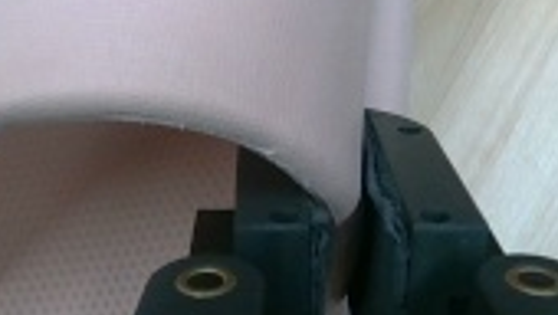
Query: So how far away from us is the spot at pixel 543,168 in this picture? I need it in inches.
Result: 10.3 in
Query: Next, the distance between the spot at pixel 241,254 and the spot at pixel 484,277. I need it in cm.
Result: 2.9 cm
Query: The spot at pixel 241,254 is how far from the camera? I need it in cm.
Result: 8.7 cm
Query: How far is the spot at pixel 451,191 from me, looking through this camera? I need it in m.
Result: 0.093 m
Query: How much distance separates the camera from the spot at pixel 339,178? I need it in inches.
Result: 3.9 in
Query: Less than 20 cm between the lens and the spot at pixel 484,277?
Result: yes
